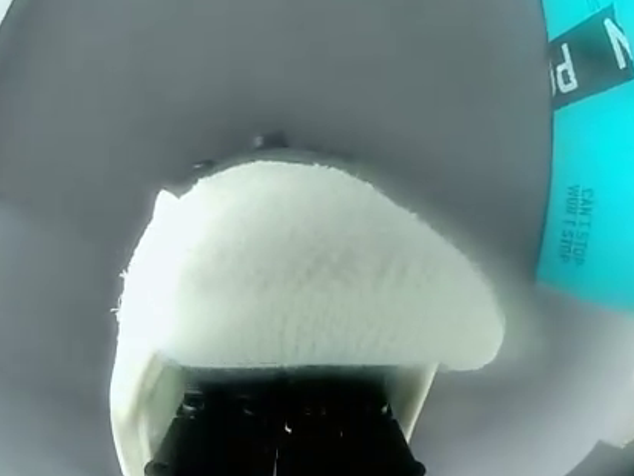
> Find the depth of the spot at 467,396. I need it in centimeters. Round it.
~19 cm
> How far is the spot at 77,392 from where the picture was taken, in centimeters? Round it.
~12 cm
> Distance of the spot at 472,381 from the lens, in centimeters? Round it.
~19 cm
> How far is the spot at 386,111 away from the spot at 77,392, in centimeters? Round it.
~22 cm
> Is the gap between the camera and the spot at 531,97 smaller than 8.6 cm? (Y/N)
N
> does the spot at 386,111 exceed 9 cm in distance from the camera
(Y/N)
Y
